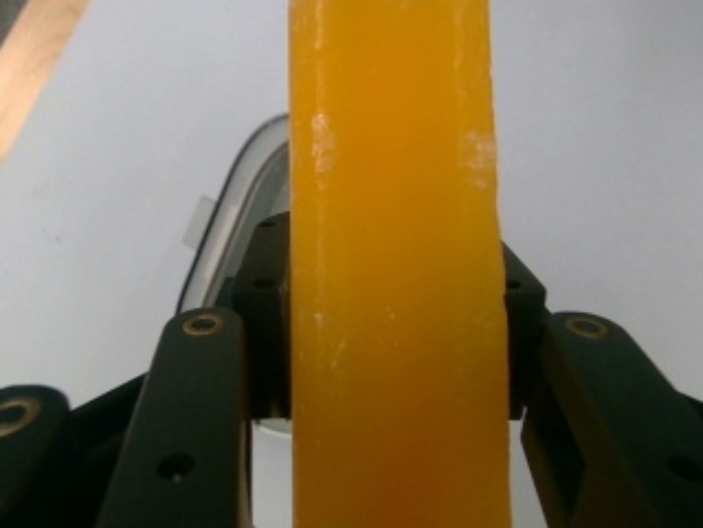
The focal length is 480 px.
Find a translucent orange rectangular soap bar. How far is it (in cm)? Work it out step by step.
Pixel: (398, 324)
Endpoints: (293, 265), (502, 262)
Apparent size = sqrt((502 - 293)^2 + (265 - 262)^2) = 209 px
True size ≈ 3.4 cm
Distance = focal length * true size / apparent size = 480 * 3.4 / 209 = 7.8 cm
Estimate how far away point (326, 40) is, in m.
0.078
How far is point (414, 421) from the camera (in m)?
0.073
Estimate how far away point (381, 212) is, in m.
0.075
